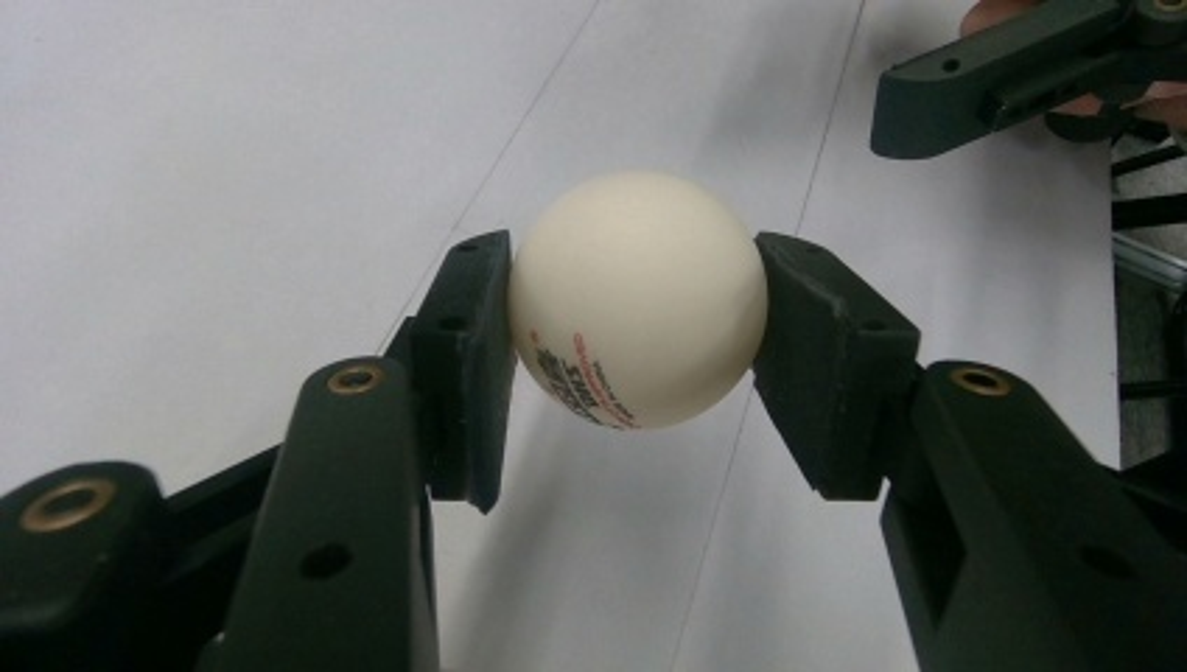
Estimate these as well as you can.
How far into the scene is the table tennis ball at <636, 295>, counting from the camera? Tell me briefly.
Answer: The table tennis ball at <636, 295> is at a depth of 7.2 cm.
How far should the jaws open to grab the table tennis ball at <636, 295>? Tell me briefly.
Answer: The breadth of the table tennis ball at <636, 295> is about 3.5 cm.
